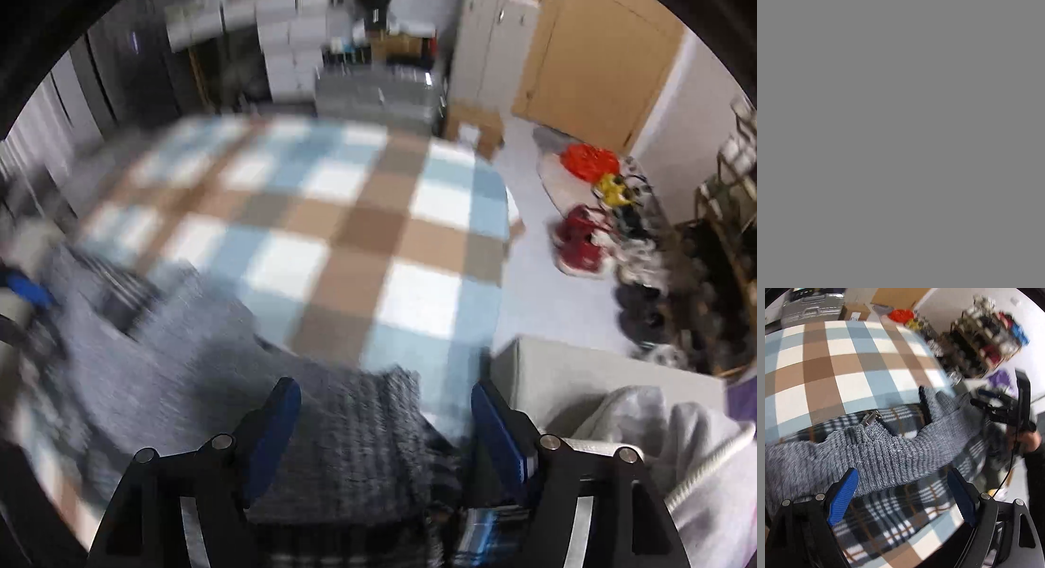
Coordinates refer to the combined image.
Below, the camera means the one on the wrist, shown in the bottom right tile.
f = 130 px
For my depth test, please say which of the spot at (836, 414) and the spot at (940, 370) is the farther object.
[A] the spot at (836, 414)
[B] the spot at (940, 370)
B
please estimate depth for the spot at (871, 496)
[A] 9 cm
[B] 18 cm
B
Could you tell me how far apart the spot at (963, 334) and the spot at (940, 370) really are?
[A] 173 cm
[B] 38 cm
[C] 63 cm
[D] 104 cm
D
am i right that the spot at (966, 405) is further from camera than the spot at (874, 481)
[A] No
[B] Yes
B
